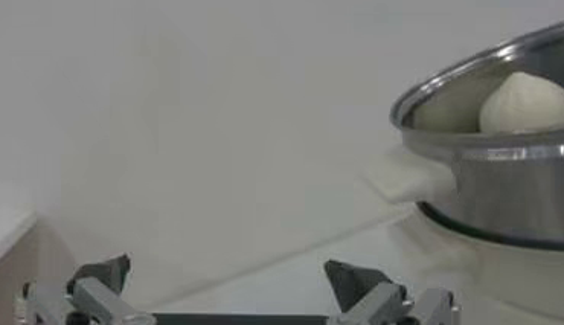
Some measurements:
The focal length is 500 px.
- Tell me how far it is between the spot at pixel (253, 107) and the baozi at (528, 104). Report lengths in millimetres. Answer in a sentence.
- The distance from the spot at pixel (253, 107) to the baozi at (528, 104) is 354 millimetres.
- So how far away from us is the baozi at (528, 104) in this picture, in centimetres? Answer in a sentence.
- In camera coordinates, the baozi at (528, 104) has a depth of 47.3 centimetres.
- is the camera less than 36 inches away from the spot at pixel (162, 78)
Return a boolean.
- true
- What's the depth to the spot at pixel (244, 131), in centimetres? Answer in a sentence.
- The camera is separated from the spot at pixel (244, 131) by 72.3 centimetres.
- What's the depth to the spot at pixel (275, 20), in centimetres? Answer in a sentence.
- The range from the camera to the spot at pixel (275, 20) is 69.5 centimetres.
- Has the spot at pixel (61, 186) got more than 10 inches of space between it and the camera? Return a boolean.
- true
